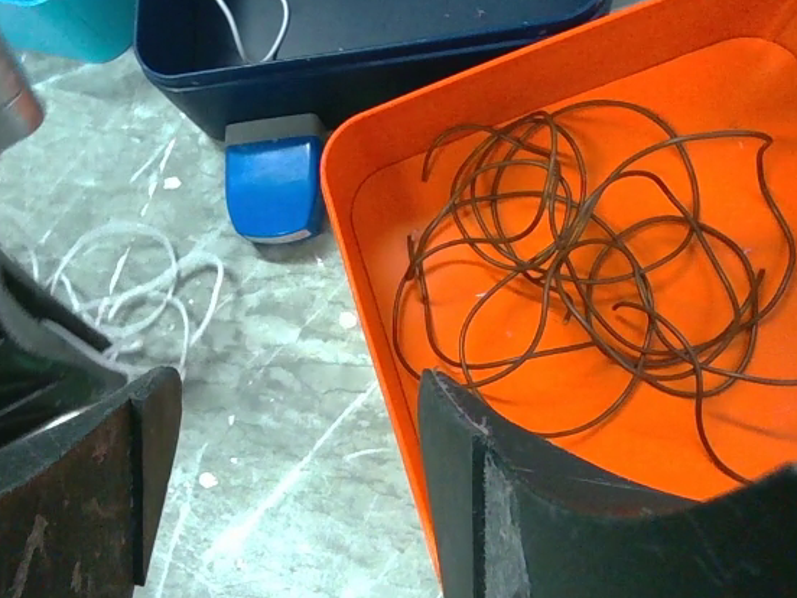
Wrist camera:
Of the two objects the orange tray at pixel (776, 51) and the blue eraser, the farther one from the fingertips is the orange tray.
Direction to move the gripper sideways, away from the navy tray at pixel (397, 25): left.
In this shot, the vertical image direction of the navy tray at pixel (397, 25) with respect to the blue eraser is up.
